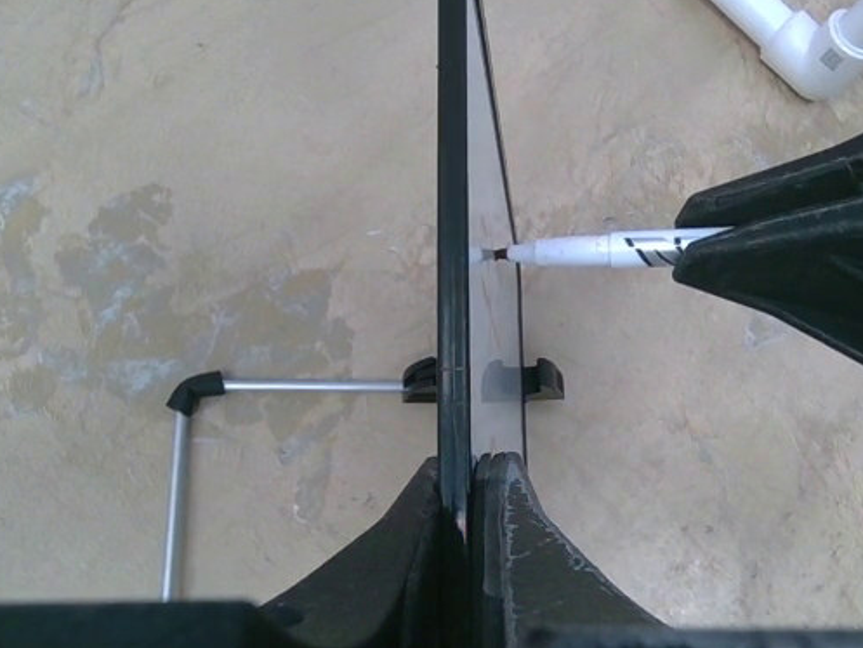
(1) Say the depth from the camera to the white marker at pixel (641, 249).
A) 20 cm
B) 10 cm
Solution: A
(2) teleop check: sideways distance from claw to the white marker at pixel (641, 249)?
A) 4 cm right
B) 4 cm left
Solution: A
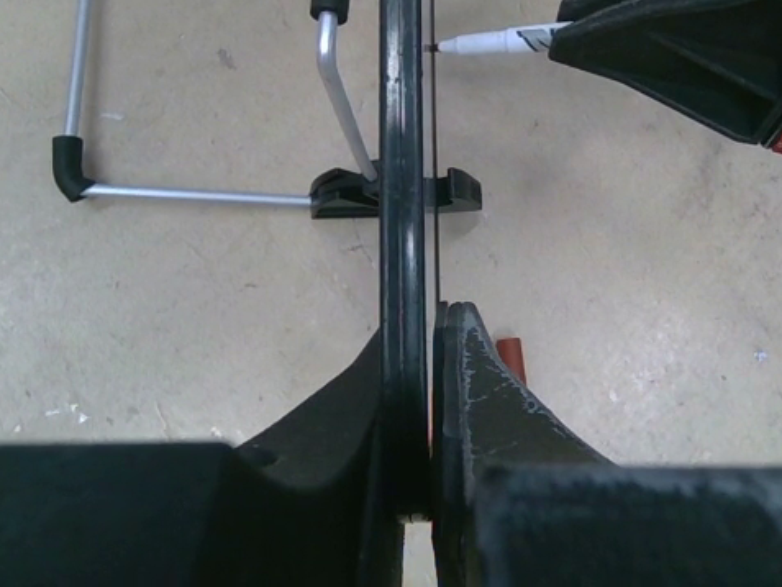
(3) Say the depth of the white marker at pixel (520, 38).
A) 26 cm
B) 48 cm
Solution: A
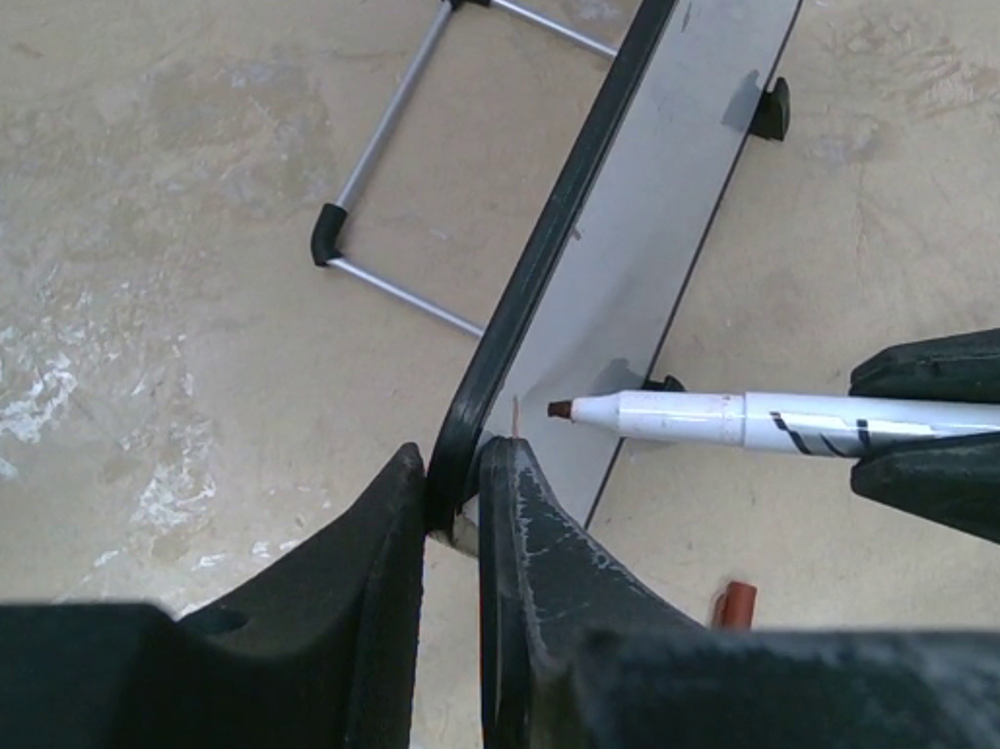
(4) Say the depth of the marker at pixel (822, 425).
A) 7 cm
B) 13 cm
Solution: B
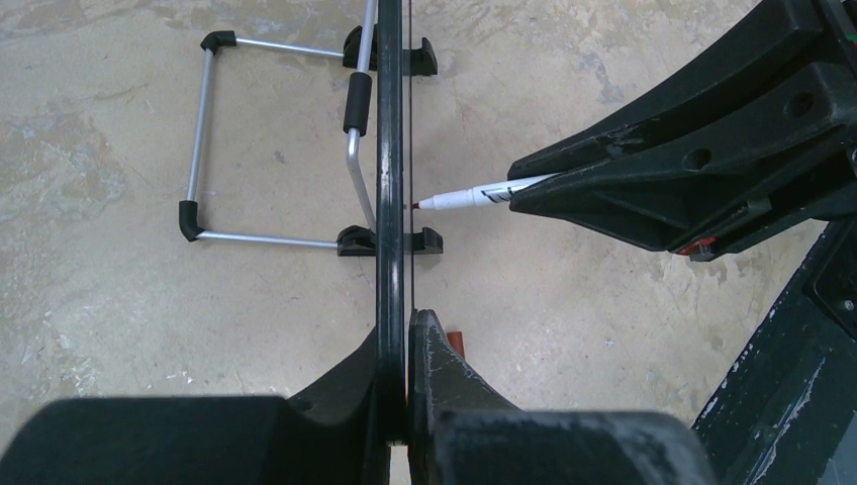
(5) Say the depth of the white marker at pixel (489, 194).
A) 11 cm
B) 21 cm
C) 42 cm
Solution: B
